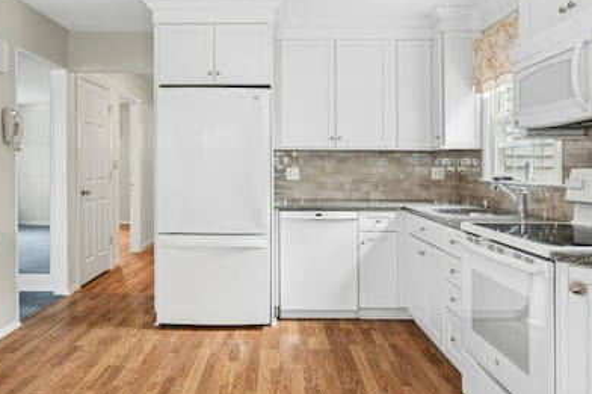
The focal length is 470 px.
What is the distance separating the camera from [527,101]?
2.29 m

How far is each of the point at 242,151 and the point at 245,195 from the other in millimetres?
323

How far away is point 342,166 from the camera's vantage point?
4195 millimetres

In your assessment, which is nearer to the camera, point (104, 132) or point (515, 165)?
point (515, 165)

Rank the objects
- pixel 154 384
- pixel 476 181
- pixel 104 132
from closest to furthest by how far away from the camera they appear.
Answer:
pixel 154 384 < pixel 476 181 < pixel 104 132

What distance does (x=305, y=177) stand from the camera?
422 cm

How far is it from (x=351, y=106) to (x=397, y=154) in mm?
649

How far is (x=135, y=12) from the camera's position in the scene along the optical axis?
3677mm

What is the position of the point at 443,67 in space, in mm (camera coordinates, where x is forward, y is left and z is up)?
(3678, -1172, 1041)

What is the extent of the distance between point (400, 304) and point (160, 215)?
194 cm

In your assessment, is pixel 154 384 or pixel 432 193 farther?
pixel 432 193

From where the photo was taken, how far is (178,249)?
3.52 meters

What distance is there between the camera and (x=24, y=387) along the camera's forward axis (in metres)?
2.67

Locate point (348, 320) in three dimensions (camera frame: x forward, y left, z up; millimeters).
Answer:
(3762, -404, -950)

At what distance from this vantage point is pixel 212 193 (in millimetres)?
3470

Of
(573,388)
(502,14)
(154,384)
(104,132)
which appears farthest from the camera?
(104,132)

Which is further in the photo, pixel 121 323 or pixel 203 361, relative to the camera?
pixel 121 323

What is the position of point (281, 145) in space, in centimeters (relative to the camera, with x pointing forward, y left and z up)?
(392, 12, 44)

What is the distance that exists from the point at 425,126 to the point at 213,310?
224 centimetres

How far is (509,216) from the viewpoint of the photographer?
3050mm

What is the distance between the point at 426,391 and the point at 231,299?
4.99 ft

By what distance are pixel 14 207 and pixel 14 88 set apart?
0.88 meters

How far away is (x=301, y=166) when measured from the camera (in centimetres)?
421
